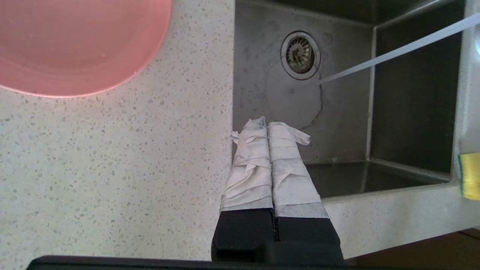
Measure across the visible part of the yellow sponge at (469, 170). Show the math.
Actual size ≈ 9.2 cm
Edge pixels: (469, 153), (469, 198)
Apparent size = 198 - 153 = 45 px
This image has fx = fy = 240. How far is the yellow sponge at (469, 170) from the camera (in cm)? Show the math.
Depth = focal length × actual size / apparent size = 240 × 9.2 / 45 = 49.1 cm
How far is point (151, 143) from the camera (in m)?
0.27
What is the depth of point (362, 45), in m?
0.67
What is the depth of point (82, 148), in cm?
24.3
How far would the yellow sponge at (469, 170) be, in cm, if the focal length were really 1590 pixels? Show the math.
Depth = focal length × actual size / apparent size = 1590 × 9.2 / 45 = 325.1 cm
